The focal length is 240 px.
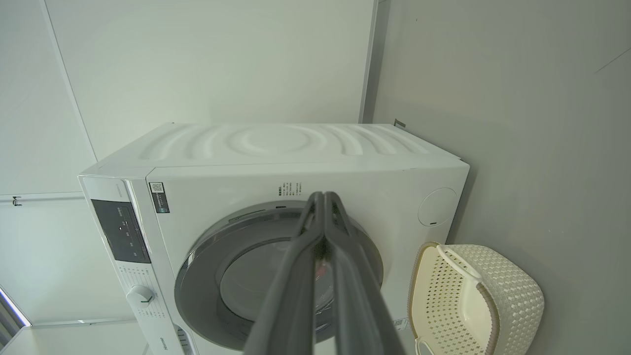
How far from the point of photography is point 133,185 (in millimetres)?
390

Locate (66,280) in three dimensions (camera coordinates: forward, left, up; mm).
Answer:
(1158, 1234, -419)

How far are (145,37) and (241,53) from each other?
1.069 ft

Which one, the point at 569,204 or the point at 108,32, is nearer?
the point at 569,204

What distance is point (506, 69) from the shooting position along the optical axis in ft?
1.374

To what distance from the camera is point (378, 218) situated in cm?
50.9

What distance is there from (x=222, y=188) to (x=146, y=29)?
0.805 metres

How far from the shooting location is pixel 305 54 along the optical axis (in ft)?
3.003

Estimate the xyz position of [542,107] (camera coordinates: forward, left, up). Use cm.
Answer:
(36.1, -35.6, 13.9)

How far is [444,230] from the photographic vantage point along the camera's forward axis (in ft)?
1.774

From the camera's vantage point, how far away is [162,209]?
412 mm

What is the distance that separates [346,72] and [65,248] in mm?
1486

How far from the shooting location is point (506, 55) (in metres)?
0.416

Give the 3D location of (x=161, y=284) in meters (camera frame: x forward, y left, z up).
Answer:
(0.491, 0.311, -0.180)

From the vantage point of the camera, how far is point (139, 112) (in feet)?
3.018

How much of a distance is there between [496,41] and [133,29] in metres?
1.071

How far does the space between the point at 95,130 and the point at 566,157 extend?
1370mm

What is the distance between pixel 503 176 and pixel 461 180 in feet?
0.243

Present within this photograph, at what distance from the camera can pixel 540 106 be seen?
363mm

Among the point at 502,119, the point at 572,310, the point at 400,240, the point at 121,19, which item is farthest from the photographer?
the point at 121,19

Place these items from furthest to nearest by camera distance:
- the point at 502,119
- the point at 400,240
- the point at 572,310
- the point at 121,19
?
the point at 121,19 > the point at 400,240 > the point at 502,119 > the point at 572,310

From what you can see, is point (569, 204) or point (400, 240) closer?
point (569, 204)

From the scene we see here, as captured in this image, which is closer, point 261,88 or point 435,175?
point 435,175
